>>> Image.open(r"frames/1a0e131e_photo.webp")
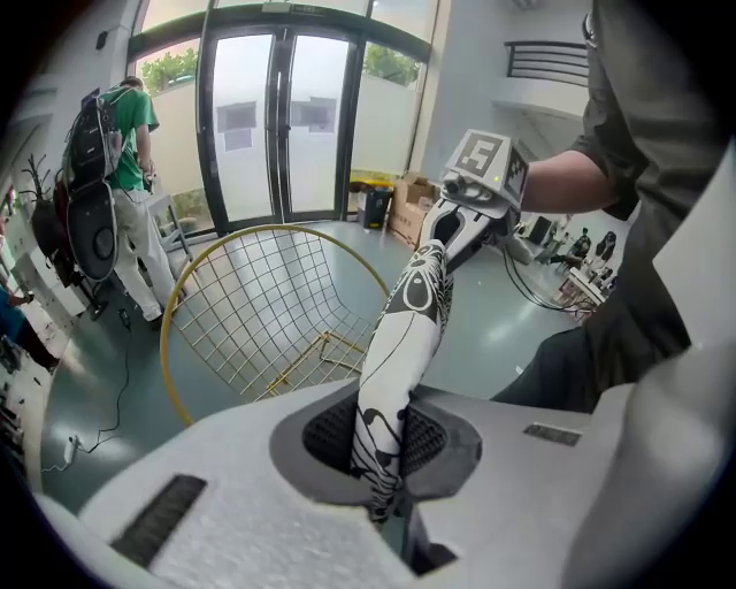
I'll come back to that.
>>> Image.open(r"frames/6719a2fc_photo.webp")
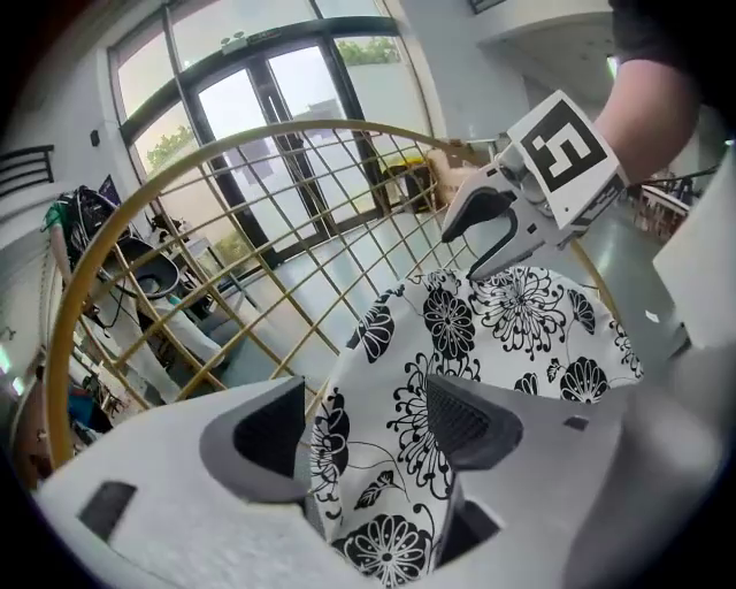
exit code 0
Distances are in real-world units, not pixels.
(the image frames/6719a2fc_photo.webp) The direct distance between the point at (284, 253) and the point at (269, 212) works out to 0.53 metres.
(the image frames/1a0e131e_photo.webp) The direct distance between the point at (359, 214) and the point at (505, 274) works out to 2.15 metres.
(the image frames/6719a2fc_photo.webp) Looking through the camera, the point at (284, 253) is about 2.01 metres away.
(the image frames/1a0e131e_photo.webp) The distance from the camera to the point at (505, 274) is 1.97 metres.
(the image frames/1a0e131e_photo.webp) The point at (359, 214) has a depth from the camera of 2.29 metres.
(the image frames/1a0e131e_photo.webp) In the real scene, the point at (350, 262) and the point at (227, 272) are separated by 1.16 metres, point to point.
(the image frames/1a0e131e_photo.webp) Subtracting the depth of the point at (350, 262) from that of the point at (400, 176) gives 0.62 metres.
